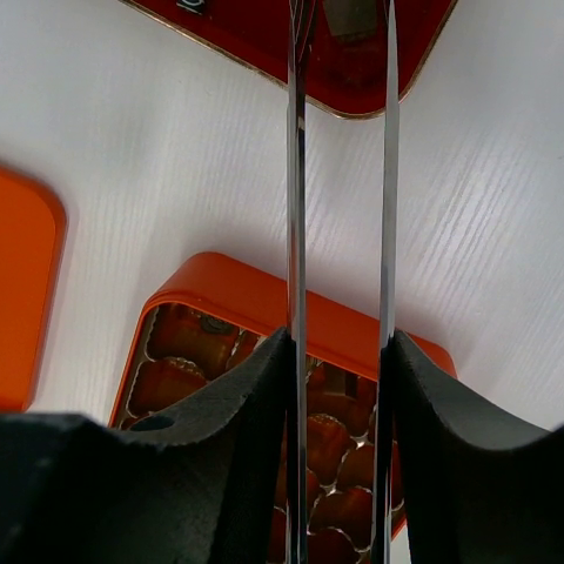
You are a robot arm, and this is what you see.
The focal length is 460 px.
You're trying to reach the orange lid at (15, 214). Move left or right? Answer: left
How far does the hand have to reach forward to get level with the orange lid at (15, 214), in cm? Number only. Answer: 11.5
